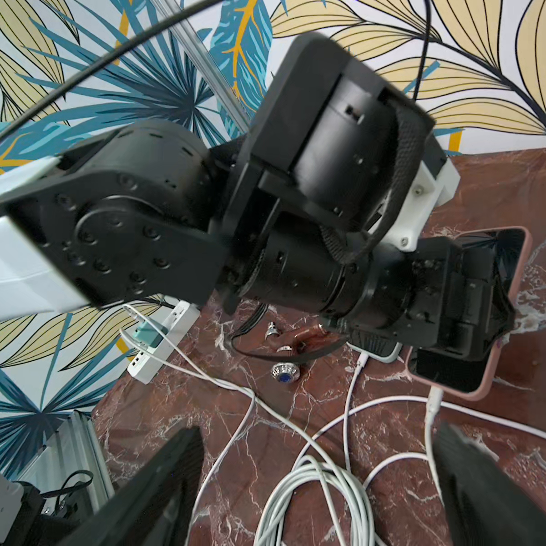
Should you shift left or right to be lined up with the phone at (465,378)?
Right.
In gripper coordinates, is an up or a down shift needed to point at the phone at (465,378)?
Down.
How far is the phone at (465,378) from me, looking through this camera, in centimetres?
23 centimetres.
